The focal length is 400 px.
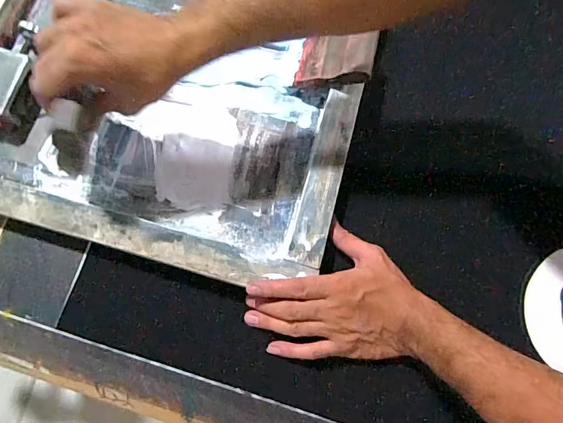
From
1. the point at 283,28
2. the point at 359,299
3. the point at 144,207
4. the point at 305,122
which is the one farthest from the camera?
the point at 305,122

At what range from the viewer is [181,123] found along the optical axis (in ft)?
1.51

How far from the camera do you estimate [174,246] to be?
0.40 meters

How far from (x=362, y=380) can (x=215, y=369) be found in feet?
0.49

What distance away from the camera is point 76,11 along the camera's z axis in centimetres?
32.0

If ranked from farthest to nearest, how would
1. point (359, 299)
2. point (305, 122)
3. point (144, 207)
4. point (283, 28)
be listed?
1. point (305, 122)
2. point (144, 207)
3. point (359, 299)
4. point (283, 28)

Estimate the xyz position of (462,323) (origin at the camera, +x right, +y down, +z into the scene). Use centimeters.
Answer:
(15.4, 9.6, 35.7)

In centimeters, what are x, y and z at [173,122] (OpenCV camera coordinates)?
(-12.6, -10.3, 45.7)

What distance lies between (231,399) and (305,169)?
0.25 meters

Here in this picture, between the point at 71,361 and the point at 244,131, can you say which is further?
the point at 244,131

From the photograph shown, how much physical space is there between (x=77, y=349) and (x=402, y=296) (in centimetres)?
32.6

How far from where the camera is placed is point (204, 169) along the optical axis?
44.9cm

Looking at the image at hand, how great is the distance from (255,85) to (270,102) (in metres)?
0.03

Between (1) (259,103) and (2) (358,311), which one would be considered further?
(1) (259,103)

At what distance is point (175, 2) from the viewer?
0.51m

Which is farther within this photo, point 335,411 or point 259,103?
point 259,103

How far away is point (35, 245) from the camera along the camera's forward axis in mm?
414

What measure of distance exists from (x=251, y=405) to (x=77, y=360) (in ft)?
0.59

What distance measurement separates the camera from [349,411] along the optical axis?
0.40 metres

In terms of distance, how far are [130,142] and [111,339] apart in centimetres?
21.9

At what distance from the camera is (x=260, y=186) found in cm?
45.3

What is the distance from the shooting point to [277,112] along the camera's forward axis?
1.569 feet

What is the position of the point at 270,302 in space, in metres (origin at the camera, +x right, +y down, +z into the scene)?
(-0.011, 0.089, 0.389)
